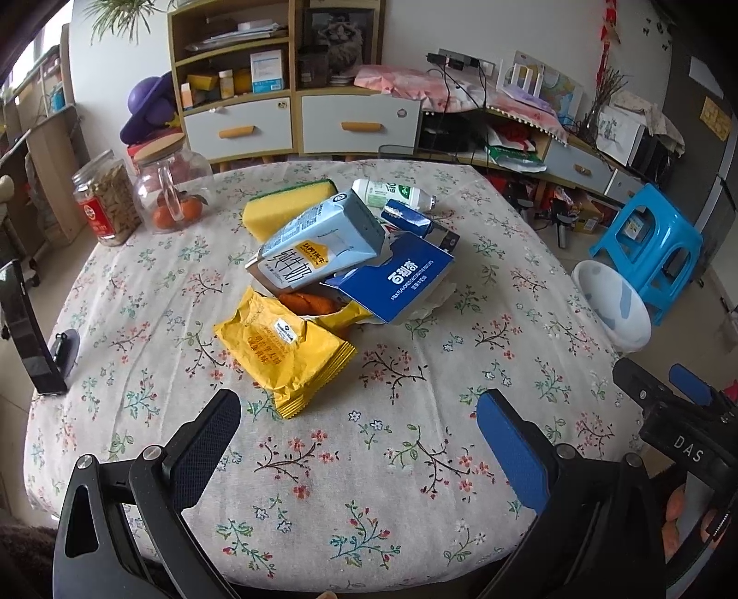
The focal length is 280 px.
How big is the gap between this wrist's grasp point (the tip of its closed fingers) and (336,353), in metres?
0.07

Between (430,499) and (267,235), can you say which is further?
(267,235)

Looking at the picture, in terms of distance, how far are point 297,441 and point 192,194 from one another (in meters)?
0.37

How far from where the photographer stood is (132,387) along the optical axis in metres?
0.20

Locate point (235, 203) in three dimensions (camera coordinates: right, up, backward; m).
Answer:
(-0.195, 0.167, -0.390)

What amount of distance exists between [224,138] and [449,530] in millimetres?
1074

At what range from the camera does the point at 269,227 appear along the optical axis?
243 millimetres

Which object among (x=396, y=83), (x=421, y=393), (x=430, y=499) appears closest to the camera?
(x=430, y=499)

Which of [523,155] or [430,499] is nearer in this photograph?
[430,499]

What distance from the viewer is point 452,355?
24.8 cm

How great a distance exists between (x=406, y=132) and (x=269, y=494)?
0.98 m

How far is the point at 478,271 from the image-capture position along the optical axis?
0.32 m

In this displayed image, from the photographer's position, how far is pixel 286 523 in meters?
0.15

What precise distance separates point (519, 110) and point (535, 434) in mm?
1167

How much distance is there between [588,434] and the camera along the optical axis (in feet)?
0.62

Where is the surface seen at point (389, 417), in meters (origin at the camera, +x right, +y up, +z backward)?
(0.022, -0.085, -0.211)

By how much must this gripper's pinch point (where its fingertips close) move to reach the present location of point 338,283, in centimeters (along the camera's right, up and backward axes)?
(-1.7, 5.5, -8.0)

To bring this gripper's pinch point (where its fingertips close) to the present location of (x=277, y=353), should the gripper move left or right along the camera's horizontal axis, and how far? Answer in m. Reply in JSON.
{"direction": "left", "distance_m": 0.067}

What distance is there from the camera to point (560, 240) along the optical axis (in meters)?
0.93

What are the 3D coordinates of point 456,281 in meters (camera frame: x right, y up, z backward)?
(0.109, 0.033, -0.309)

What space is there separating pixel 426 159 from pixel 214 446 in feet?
3.41

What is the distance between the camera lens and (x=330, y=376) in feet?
0.65

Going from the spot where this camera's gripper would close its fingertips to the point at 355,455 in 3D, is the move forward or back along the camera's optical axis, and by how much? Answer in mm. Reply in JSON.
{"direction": "forward", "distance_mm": 59}

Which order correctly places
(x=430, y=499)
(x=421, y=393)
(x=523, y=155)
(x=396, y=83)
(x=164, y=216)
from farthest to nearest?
(x=523, y=155), (x=396, y=83), (x=164, y=216), (x=421, y=393), (x=430, y=499)

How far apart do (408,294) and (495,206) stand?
1.154 ft

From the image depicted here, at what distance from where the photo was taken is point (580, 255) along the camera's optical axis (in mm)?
932
